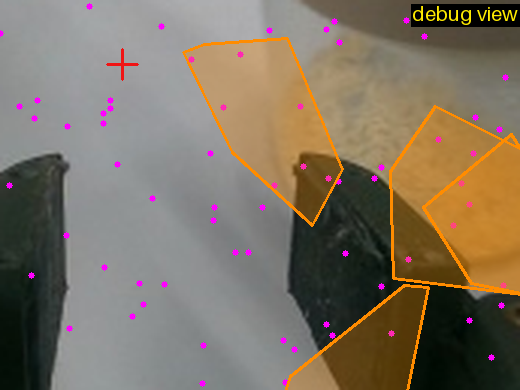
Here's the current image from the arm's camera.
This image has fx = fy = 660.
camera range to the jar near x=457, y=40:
104 mm.
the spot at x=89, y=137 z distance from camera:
203 mm.
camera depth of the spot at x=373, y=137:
189 mm.
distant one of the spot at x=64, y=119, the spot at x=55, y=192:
The spot at x=64, y=119.
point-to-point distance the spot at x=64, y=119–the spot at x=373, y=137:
96 mm.
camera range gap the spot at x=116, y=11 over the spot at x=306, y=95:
32 mm.
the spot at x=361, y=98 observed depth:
198 mm.
